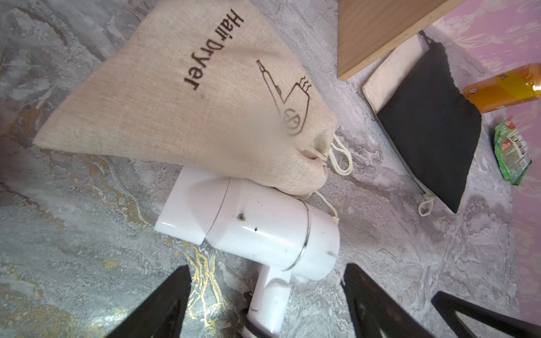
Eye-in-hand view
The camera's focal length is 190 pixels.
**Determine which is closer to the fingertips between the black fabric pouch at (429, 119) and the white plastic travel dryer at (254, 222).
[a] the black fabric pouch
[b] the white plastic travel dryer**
[b]

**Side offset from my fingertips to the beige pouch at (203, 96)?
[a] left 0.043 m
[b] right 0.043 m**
[a]

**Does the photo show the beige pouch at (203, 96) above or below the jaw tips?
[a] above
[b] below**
[a]

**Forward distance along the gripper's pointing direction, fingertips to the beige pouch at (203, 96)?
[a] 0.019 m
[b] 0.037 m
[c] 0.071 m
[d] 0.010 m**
[c]

